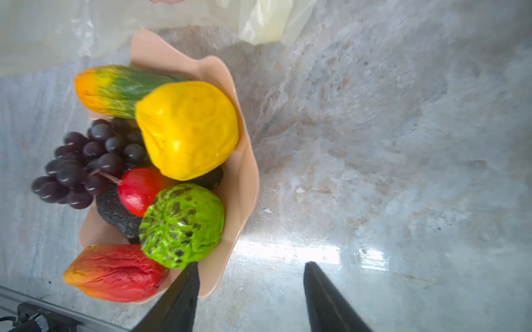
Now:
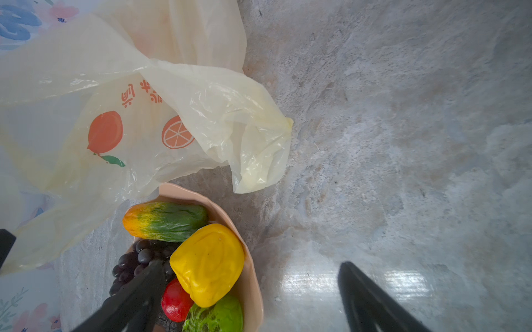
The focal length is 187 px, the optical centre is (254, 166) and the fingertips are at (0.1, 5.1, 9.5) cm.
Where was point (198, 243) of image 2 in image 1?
[181, 86]
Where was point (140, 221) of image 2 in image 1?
[99, 77]
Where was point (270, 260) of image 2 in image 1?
[265, 164]
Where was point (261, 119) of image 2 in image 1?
out of view
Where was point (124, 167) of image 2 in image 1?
out of view
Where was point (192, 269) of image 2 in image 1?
[169, 105]
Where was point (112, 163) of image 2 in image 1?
out of view
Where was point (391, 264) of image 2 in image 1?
[417, 163]
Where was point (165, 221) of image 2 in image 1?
[136, 80]
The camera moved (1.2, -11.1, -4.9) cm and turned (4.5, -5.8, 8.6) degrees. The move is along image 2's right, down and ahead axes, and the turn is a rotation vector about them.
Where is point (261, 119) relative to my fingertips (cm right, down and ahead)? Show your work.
Match in image 1: out of view, so can't triangulate
Depth ≈ 18.3 cm
Right of the camera ≈ 0.7 cm
Down from the camera ≈ -4.3 cm
From the fingertips = (right, down, depth) − fingertips = (0.7, -4.3, 18.3) − (0.1, 5.1, 9.5) = (0.6, -9.4, 8.8) cm
Is that point where the fingertips would close? no
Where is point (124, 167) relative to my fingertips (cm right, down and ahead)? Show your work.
Match in image 1: out of view, so can't triangulate
Depth ≈ 25.2 cm
Right of the camera = (x − centre x) × depth / focal length = (124 − 254) × 25.2 / 187 = -17.5 cm
Down from the camera = (y − centre y) × depth / focal length = (167 − 166) × 25.2 / 187 = 0.1 cm
From the fingertips = (right, down, depth) − fingertips = (-17.5, 0.1, 25.2) − (0.1, 5.1, 9.5) = (-17.6, -5.0, 15.7) cm
Is that point where the fingertips would close? no
